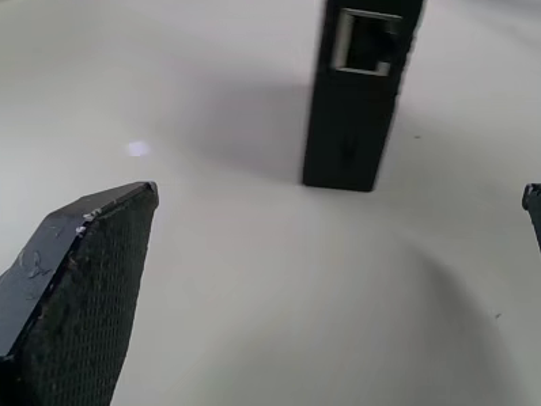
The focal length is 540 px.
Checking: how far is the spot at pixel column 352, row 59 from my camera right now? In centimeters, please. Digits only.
11.5
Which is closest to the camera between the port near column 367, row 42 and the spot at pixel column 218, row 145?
port near column 367, row 42
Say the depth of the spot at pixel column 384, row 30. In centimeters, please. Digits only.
11.0
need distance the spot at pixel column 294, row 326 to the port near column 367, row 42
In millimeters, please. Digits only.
64
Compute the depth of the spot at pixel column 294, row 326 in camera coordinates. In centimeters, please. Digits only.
11.9
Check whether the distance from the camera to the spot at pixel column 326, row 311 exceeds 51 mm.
Yes
